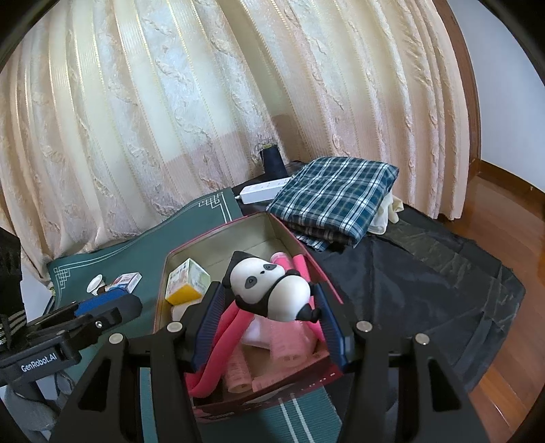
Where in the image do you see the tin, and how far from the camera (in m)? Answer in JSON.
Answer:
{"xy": [272, 392], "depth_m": 0.110}

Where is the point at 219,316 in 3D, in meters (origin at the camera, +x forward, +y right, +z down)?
(0.102, -0.026, 0.045)

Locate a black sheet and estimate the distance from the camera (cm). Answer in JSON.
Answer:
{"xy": [425, 272], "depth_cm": 19.4}

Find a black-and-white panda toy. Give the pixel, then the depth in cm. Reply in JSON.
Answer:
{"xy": [272, 290], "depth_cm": 10.6}

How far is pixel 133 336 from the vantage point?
25.5cm

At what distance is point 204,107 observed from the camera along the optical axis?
0.486 m

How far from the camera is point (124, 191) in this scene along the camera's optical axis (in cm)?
47.6

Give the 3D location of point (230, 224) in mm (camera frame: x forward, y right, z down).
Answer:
(319, -59, -12)

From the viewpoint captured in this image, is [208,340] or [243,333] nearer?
[208,340]

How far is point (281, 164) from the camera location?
0.521 meters

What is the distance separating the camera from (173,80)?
1.358 ft

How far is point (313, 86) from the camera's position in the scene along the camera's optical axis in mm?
416

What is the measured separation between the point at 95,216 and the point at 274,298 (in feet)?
2.227

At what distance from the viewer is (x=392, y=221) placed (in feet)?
0.904

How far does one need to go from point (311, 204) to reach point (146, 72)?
0.553 m

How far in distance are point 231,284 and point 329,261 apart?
0.605 ft

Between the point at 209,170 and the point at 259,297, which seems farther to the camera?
the point at 209,170

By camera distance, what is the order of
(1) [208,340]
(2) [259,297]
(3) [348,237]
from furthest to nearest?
(3) [348,237] → (2) [259,297] → (1) [208,340]

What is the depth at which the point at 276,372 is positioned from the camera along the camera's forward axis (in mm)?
144

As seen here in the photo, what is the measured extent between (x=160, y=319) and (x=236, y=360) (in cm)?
10.0
